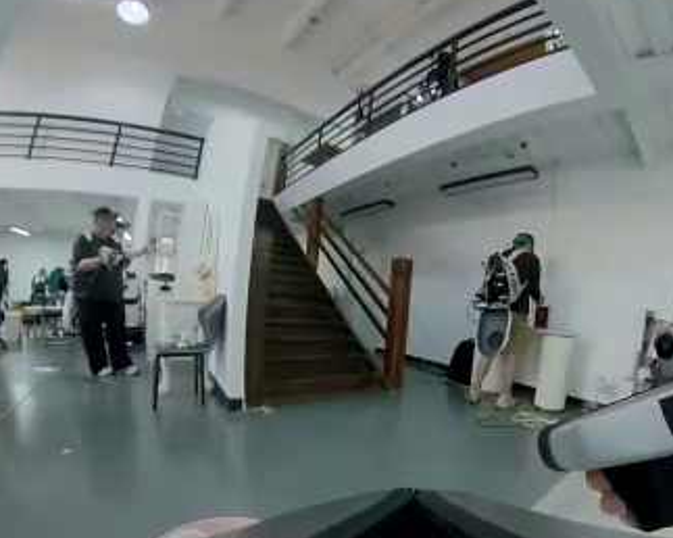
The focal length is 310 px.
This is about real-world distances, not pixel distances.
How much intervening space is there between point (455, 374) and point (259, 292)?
2.121 m

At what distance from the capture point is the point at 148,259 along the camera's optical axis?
490.3cm

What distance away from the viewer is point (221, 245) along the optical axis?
104.98 inches

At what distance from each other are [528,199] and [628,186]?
99.4 cm

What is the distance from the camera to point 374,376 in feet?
9.574

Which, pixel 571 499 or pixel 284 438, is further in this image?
pixel 284 438

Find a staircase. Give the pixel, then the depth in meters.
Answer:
(313, 334), 3.207 meters

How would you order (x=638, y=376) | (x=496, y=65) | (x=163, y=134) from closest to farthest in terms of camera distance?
(x=638, y=376)
(x=496, y=65)
(x=163, y=134)

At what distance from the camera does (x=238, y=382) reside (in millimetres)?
2184

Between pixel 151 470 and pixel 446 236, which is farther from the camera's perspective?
pixel 446 236

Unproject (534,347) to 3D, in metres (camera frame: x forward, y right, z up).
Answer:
(2.364, 1.744, -0.654)

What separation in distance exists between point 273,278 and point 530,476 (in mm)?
3277

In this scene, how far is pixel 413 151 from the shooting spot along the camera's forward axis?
9.785ft

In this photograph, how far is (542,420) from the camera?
72.19 inches

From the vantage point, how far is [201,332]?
2.522 meters

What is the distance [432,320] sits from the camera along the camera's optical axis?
11.891 feet

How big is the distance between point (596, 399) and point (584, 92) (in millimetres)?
2411

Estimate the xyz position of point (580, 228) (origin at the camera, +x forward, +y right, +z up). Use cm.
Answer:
(239.1, 220.0, 47.7)
